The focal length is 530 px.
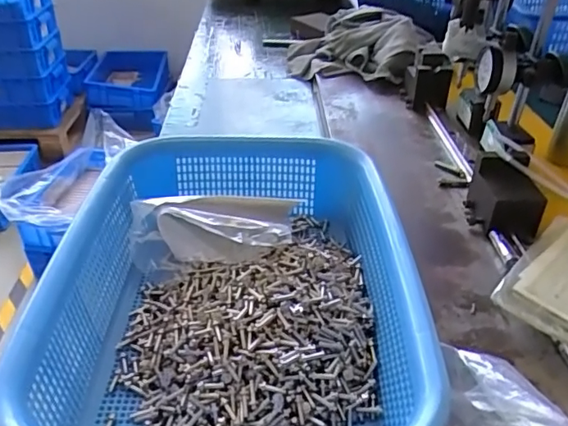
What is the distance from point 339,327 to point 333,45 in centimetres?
51.1

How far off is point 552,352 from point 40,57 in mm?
2182

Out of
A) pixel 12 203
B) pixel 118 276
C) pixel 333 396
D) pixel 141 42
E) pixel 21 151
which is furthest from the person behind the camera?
pixel 141 42

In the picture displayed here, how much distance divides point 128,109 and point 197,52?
60.48 inches

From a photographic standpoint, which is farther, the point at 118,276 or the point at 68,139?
the point at 68,139

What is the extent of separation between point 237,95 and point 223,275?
0.389m

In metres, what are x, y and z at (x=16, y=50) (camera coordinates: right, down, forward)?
(-1.053, -0.639, 2.048)

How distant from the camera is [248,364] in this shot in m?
0.299

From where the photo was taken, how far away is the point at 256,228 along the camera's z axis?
35.6 cm

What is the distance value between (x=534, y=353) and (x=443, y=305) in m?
0.061

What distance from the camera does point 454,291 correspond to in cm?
36.8

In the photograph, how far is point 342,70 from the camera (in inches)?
28.06

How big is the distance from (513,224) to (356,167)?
130 mm

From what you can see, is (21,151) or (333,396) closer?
(333,396)

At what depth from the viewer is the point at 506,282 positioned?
340mm

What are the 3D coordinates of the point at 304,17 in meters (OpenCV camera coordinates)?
(0.036, -0.348, 0.926)

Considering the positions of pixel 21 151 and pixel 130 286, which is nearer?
pixel 130 286

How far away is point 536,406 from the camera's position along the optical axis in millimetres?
224

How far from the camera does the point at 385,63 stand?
0.675 metres

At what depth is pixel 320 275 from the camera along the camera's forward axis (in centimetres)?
36.0

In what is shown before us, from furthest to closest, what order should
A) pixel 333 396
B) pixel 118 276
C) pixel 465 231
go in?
pixel 465 231, pixel 118 276, pixel 333 396

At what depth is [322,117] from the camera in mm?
625

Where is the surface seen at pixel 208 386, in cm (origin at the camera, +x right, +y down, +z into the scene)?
(-4.2, 9.6, 29.6)
